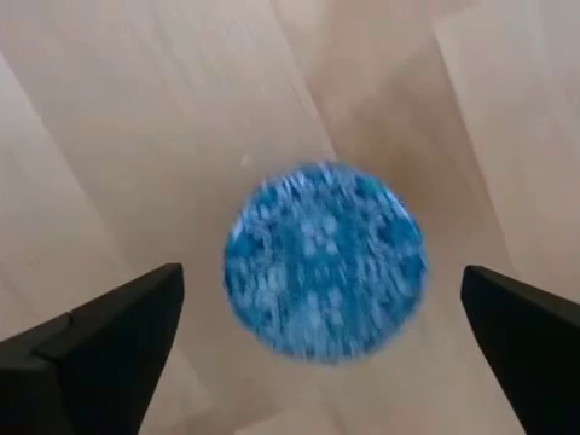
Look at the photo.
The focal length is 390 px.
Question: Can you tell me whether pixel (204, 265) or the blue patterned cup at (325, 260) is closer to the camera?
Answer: blue patterned cup at (325, 260)

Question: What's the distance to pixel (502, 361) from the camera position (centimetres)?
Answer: 9.0

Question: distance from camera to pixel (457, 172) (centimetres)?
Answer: 14.8

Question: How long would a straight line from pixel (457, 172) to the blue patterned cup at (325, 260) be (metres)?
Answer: 0.070

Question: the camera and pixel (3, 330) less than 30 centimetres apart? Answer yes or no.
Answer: yes

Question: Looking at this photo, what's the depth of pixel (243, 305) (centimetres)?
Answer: 11.8

